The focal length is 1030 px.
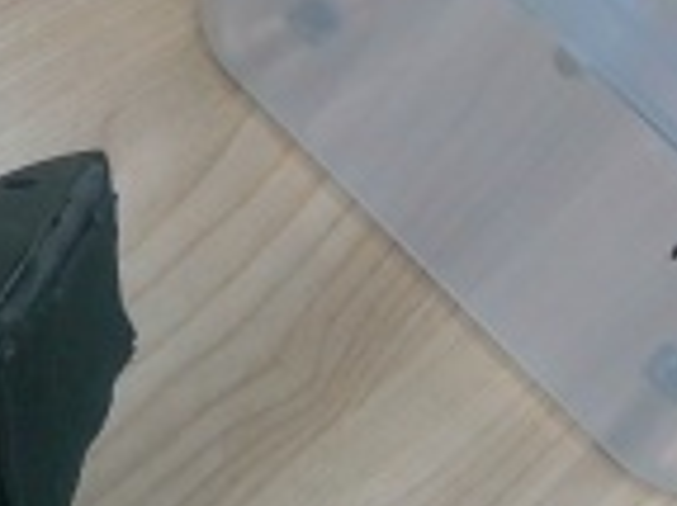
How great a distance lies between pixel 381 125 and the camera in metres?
0.210

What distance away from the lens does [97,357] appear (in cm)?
9.5

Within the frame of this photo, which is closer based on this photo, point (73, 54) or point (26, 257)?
point (26, 257)

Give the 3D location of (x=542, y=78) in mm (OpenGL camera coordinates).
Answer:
(34, 29, -169)

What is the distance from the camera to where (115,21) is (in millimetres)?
243

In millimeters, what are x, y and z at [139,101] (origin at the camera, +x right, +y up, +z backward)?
(-46, 35, -236)

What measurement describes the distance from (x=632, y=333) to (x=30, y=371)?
0.139 m

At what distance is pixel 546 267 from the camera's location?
0.654 ft

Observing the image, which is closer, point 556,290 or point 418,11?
point 418,11

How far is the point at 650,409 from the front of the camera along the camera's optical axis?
205 millimetres

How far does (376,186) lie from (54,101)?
7.5 cm

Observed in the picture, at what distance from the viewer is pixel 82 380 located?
0.091 metres

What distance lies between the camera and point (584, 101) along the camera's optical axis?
0.166 metres

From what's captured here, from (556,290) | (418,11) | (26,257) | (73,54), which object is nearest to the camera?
(26,257)

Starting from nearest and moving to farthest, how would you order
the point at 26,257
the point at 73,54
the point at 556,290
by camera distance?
1. the point at 26,257
2. the point at 556,290
3. the point at 73,54

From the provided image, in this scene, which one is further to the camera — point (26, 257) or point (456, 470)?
point (456, 470)

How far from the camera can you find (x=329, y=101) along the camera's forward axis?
0.716 ft

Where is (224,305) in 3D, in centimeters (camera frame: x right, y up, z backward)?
(-2.4, -1.1, -22.2)

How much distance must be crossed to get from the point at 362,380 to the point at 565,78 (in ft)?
0.281

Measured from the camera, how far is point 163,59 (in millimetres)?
242

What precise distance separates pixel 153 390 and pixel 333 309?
4.3 centimetres

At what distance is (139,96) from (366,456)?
0.096 meters

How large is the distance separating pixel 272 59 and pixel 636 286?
93 millimetres
